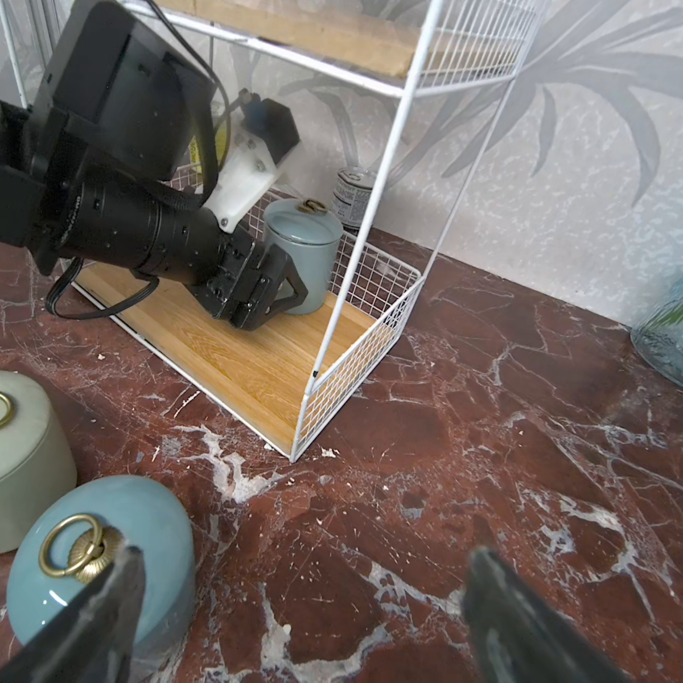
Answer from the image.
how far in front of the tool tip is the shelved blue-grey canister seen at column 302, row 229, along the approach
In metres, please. 0.311 m.
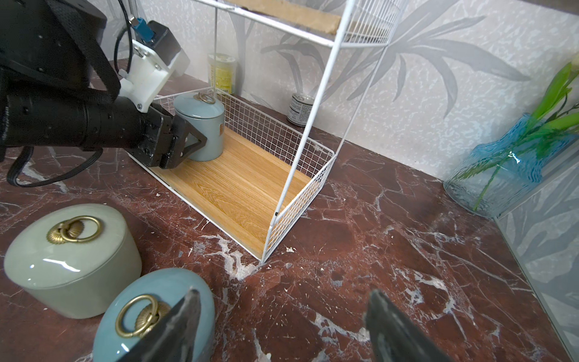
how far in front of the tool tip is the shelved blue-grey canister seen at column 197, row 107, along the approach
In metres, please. 0.283 m.
